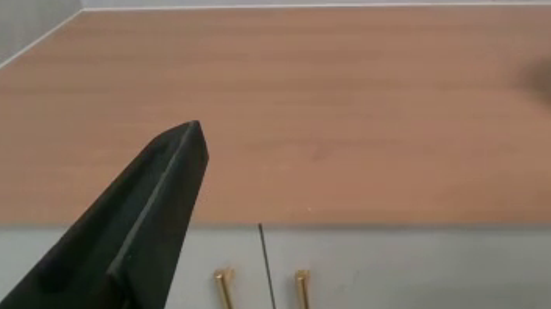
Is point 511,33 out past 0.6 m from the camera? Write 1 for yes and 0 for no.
1
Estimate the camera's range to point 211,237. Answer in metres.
0.504 m
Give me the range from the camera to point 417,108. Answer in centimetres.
59.3 cm
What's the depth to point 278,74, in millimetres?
708 mm
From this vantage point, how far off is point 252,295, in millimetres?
554 mm
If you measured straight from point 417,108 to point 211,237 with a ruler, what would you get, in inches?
11.1 in
